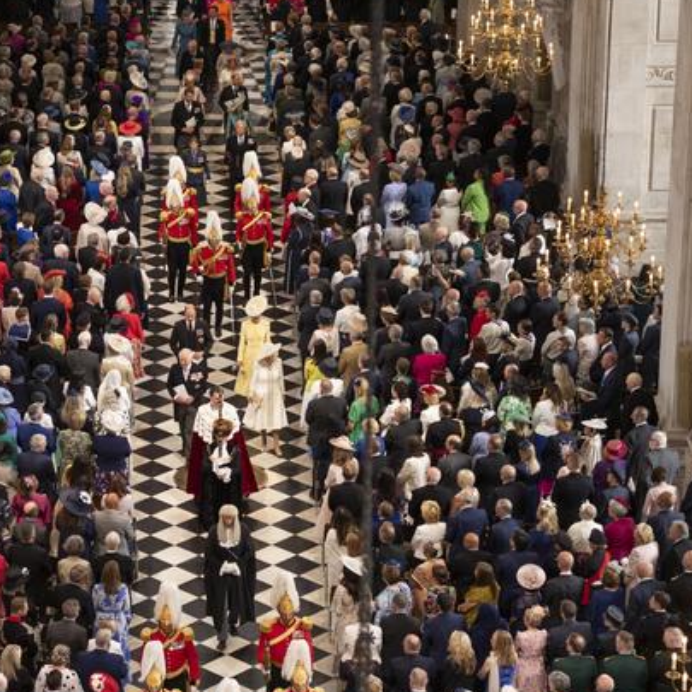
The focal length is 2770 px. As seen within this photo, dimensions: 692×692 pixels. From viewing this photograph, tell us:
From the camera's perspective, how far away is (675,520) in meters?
21.6

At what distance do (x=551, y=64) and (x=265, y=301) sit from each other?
271 inches

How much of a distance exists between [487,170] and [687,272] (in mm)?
5916

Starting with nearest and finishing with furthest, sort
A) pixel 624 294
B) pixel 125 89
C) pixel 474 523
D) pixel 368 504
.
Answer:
1. pixel 368 504
2. pixel 474 523
3. pixel 624 294
4. pixel 125 89

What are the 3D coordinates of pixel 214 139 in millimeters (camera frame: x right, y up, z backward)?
(-1630, 2563, -34238)

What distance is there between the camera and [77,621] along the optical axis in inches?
804

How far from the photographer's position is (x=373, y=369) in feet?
44.9

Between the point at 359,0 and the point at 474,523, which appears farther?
the point at 359,0

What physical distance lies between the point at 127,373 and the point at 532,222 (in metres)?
5.07

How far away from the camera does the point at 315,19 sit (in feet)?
123

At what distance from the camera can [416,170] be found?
96.0 ft

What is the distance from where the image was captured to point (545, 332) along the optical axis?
85.2 feet

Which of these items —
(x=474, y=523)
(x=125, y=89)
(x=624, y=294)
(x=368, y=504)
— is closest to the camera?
(x=368, y=504)

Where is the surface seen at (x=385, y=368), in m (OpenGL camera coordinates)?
(0.35, -0.20, -24.62)

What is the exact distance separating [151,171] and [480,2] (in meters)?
4.97

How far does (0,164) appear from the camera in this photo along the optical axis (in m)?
29.8

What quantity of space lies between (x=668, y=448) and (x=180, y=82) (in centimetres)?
1419

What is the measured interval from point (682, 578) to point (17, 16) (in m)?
18.3

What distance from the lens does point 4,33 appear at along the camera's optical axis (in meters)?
36.2

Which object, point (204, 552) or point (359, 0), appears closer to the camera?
point (204, 552)

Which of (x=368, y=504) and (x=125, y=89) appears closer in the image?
(x=368, y=504)

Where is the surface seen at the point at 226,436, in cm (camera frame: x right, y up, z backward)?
(-101, -76, -2335)

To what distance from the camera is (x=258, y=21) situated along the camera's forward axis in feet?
131
